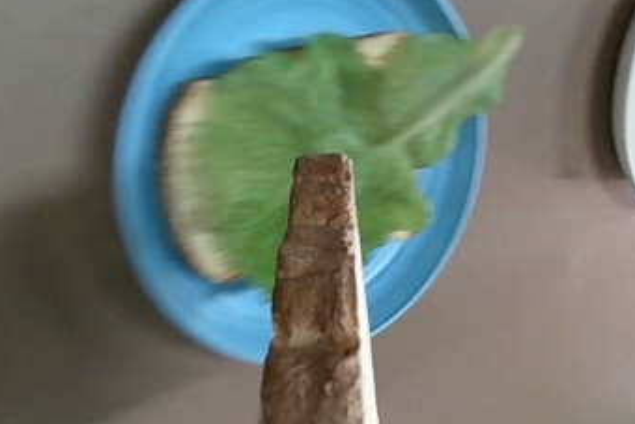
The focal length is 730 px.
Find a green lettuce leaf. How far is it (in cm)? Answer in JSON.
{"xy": [284, 105], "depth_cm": 32.1}
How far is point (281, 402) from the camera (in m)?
0.12
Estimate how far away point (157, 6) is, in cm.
29.6
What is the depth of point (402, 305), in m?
0.41
